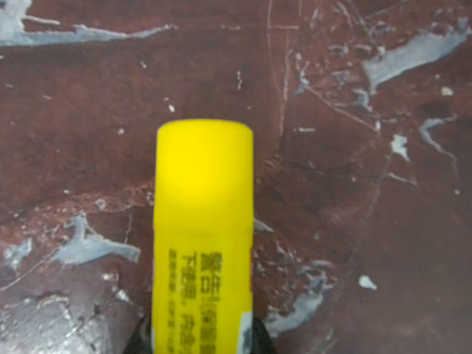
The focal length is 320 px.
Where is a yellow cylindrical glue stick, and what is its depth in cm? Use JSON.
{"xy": [203, 184], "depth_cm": 7.6}
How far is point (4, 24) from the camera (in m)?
0.100
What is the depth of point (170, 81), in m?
0.100
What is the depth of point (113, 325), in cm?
9.8
